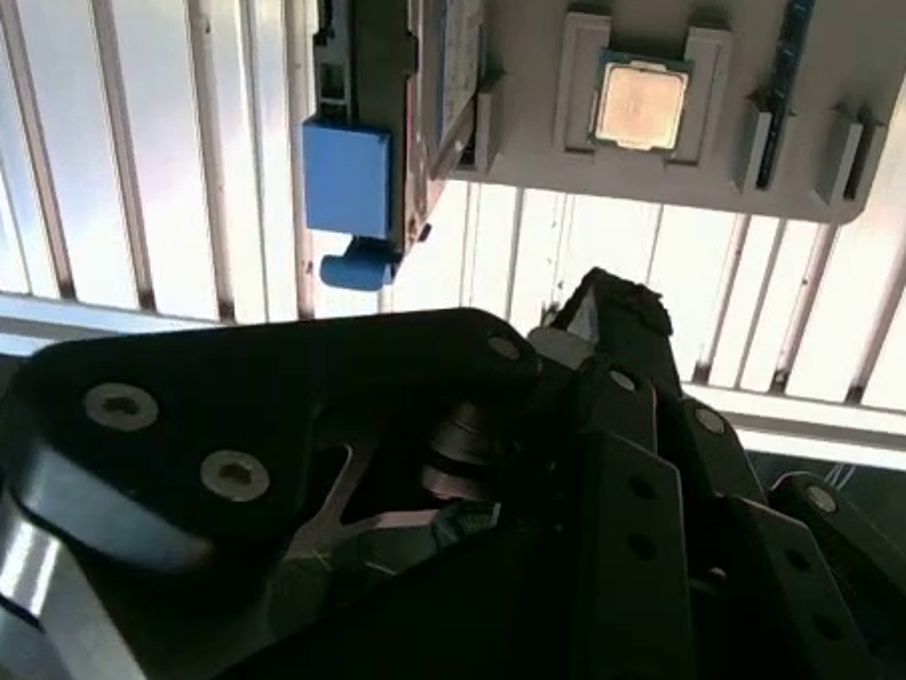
Question: More than 20 mm wide: is that true of the processor chip? (yes/no)
Answer: yes

